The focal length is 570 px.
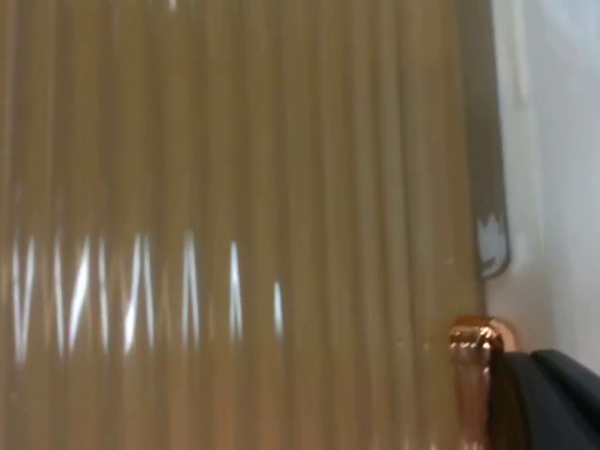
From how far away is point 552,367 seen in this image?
10.8cm

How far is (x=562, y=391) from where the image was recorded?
3.90 inches

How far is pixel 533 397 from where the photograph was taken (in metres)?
0.096

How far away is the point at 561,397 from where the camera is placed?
0.096m

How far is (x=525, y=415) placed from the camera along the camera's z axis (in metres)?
0.092

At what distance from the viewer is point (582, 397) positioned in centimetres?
9.7

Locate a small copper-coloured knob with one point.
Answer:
(477, 342)

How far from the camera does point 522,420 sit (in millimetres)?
93
